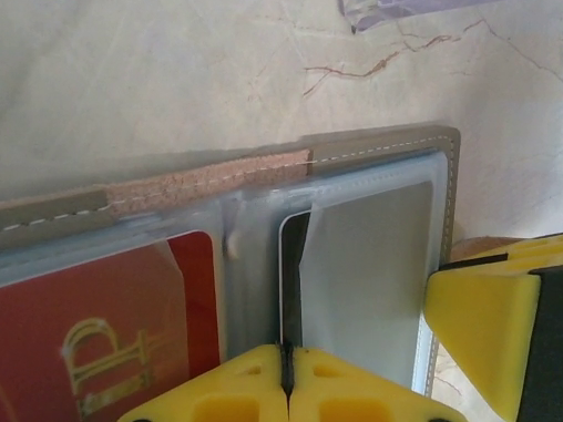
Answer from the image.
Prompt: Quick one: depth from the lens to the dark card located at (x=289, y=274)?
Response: 9.5 centimeters

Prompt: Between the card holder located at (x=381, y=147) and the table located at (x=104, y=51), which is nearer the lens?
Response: the table

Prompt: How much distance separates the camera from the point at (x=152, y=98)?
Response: 7.1 centimeters

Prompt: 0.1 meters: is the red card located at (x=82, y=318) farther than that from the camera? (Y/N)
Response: N

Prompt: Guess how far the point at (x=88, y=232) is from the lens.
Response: 6.7 centimeters

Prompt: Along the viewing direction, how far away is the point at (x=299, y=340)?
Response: 10.1 centimeters

